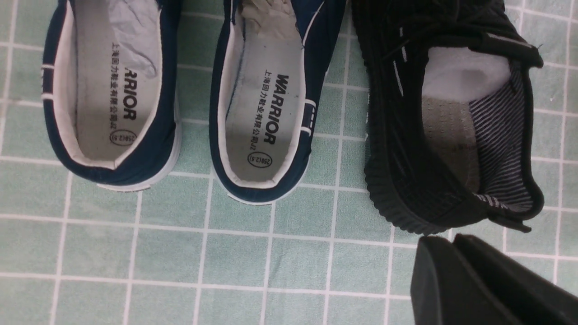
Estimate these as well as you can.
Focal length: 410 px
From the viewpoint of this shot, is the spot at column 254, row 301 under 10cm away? No
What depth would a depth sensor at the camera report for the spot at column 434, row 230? 28.9cm
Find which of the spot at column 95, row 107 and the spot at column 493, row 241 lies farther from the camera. The spot at column 493, row 241
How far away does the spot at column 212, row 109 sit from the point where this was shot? 24.6cm
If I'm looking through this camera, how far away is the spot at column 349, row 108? 32.3cm
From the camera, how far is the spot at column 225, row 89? 24.8cm
